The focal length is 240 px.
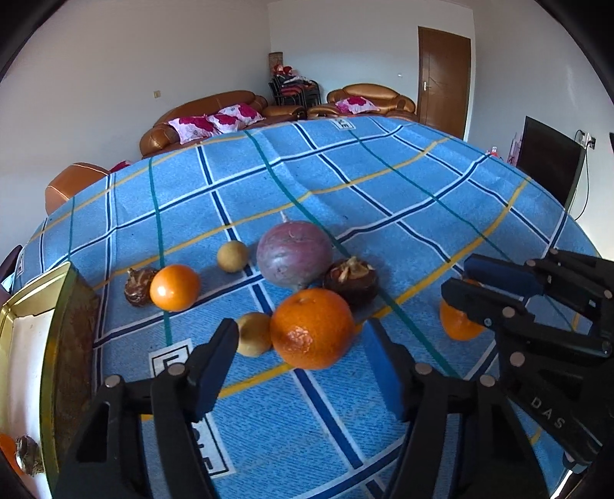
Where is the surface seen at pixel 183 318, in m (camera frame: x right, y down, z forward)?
(-0.090, 0.042, 0.161)

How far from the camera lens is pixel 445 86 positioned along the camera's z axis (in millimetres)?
2435

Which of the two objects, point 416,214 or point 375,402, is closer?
point 375,402

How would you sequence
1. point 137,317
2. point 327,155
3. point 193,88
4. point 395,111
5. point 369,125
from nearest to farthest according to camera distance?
point 137,317
point 327,155
point 369,125
point 193,88
point 395,111

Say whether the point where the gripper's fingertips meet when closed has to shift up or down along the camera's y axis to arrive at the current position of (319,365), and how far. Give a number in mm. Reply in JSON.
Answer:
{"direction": "down", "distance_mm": 19}

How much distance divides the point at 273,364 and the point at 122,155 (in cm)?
269.7

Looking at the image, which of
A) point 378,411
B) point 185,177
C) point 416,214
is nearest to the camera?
point 378,411

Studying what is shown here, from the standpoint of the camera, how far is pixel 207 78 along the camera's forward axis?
2.208m

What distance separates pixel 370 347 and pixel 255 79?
4.176 meters

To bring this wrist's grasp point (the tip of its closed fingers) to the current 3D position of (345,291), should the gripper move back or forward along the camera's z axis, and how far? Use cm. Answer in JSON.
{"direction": "forward", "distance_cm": 2.0}

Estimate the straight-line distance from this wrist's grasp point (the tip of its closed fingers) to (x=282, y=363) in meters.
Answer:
0.029

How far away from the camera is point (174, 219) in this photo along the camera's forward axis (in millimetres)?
247

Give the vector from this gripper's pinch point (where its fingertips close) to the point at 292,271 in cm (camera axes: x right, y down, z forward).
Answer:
(-0.4, -3.0, 1.6)

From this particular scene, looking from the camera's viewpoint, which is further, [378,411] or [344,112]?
[344,112]

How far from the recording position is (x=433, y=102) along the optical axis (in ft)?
8.975

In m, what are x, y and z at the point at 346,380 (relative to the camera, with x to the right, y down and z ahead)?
(0.027, 0.068, 0.123)

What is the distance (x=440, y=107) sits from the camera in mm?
2739

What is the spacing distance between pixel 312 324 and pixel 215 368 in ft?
0.168

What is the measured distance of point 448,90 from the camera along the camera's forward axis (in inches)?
96.88

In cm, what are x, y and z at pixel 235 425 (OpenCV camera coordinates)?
(-3.7, 9.1, 10.5)

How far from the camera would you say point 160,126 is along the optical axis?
181.0 centimetres

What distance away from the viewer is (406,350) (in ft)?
0.270

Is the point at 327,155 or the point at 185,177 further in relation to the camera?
the point at 327,155

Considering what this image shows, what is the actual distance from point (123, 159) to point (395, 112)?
343.6cm

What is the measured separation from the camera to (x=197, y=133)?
6.026ft

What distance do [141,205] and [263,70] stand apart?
4200 mm

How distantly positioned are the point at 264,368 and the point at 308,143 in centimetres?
30.5
